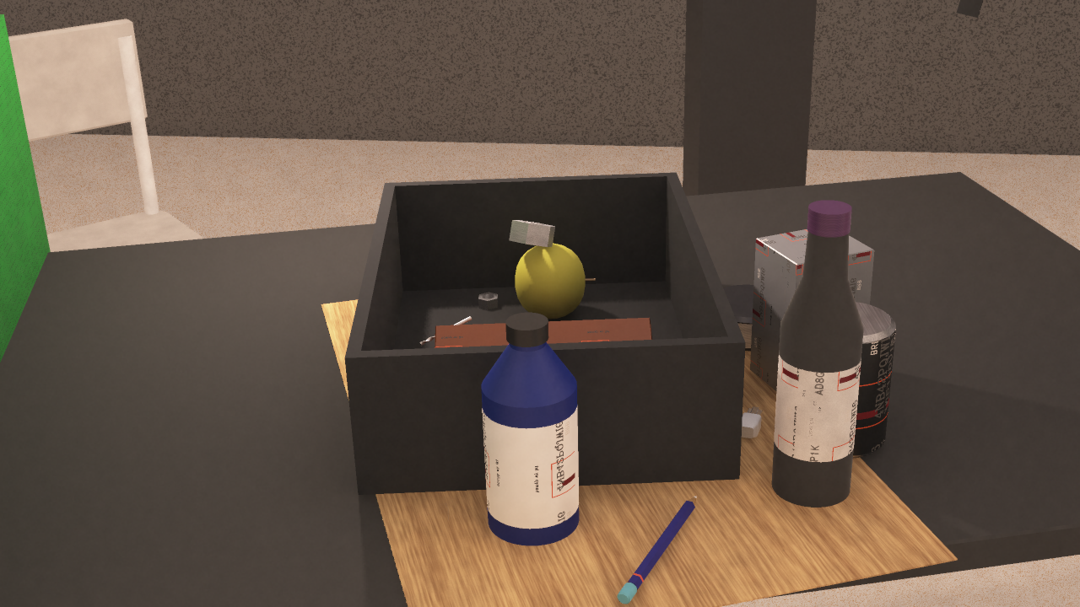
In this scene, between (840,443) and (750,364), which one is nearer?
(840,443)

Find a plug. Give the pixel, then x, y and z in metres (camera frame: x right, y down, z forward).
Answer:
[751,422], at (0.175, 0.099, 1.077)

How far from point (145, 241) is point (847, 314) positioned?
185.8cm

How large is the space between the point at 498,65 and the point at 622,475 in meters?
3.561

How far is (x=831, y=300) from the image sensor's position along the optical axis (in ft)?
3.041

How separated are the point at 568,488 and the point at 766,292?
301 millimetres

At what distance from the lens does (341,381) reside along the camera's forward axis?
119.8 centimetres

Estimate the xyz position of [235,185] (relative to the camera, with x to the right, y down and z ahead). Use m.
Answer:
(-0.985, -0.381, 4.214)

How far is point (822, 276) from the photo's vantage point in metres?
0.925

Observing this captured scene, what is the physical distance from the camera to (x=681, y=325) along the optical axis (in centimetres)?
126.1

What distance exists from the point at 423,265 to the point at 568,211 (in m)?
0.163

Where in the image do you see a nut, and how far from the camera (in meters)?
(531, 233), 1.245 meters

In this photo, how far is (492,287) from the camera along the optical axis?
1.374 meters

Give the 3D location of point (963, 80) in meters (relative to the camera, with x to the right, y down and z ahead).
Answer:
(1.377, -0.725, 4.227)

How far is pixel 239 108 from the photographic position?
465.8 centimetres

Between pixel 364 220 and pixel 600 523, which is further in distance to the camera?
pixel 364 220

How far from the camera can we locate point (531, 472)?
92.5cm

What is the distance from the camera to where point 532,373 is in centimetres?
90.7

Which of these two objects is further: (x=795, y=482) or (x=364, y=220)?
(x=364, y=220)
